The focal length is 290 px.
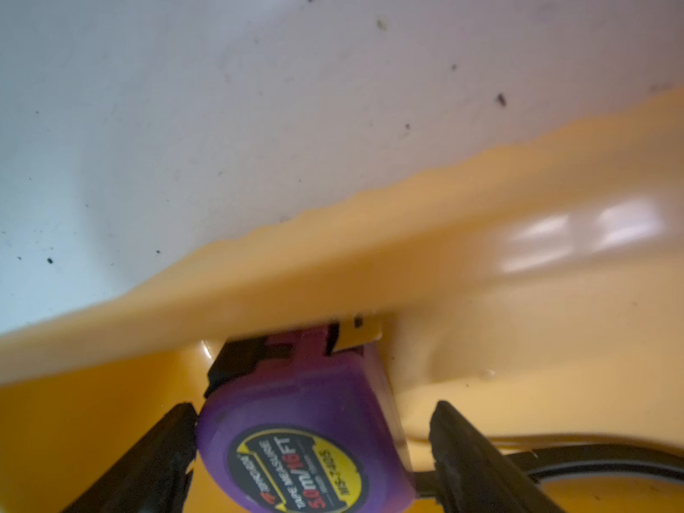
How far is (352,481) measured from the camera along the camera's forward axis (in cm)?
8.2

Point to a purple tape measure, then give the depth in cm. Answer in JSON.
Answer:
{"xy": [299, 427], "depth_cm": 7.6}

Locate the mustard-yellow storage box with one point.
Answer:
[308,275]

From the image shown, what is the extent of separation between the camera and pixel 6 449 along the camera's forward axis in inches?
2.32

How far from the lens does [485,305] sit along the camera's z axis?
0.096 m

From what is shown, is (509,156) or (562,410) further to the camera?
(562,410)

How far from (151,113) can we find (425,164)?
0.268ft

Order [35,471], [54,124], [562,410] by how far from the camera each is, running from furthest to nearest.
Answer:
[562,410] > [54,124] > [35,471]

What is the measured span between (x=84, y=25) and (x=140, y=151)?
33 millimetres

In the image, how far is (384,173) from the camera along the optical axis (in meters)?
0.082

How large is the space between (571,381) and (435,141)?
0.089m

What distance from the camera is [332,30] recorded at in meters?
0.069

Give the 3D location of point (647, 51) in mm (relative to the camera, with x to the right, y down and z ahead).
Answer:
(63, -40, 67)

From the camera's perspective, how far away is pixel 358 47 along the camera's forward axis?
0.070 m

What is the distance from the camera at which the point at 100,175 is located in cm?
9.2

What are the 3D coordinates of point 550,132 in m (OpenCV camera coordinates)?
(0.050, -0.028, 0.075)

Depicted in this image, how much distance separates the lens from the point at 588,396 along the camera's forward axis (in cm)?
10.6

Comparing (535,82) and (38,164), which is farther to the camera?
(38,164)

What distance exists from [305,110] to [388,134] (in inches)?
0.92
